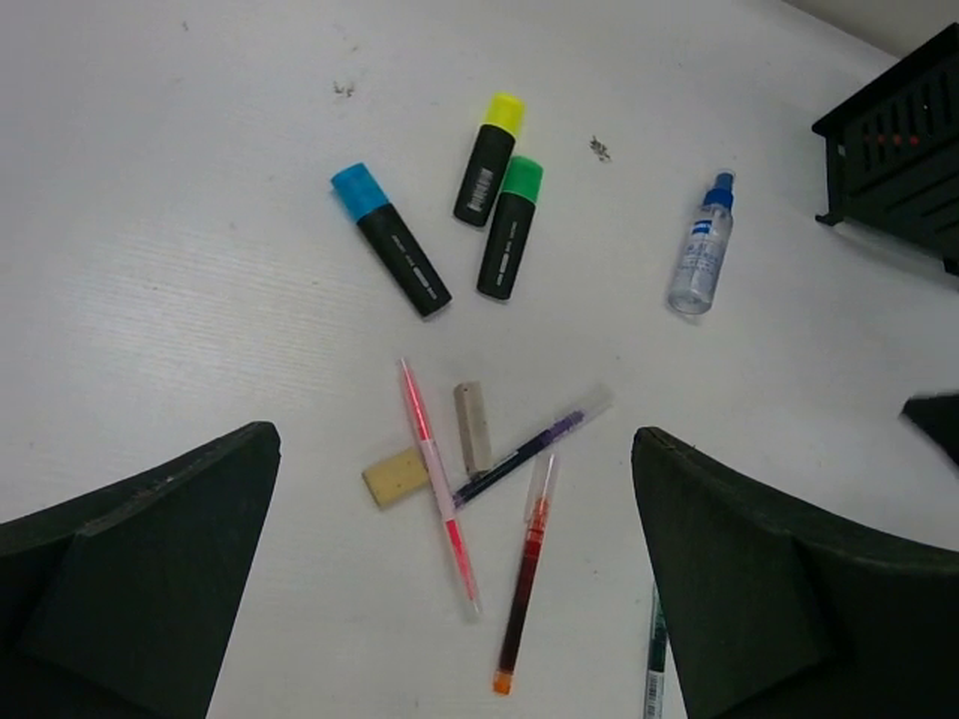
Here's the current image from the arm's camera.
Q1. how far is it the tan eraser at x=397, y=475 to the pink-red pen at x=414, y=400
Give it in centimetres. Tell me briefly.
A1. That's roughly 4.6 cm.

Q2. i need the depth for the pink-red pen at x=414, y=400
Give it in centimetres. Tell me briefly.
A2. The camera is 35.2 cm from the pink-red pen at x=414, y=400.

Q3. How long does the tan eraser at x=397, y=475 measure from end to end (centimetres)? Tell me briefly.
A3. Roughly 3.3 cm.

Q4. Looking at the picture, what's the actual width of the tan eraser at x=397, y=475 (centimetres)? Tell me briefly.
A4. About 2.3 cm.

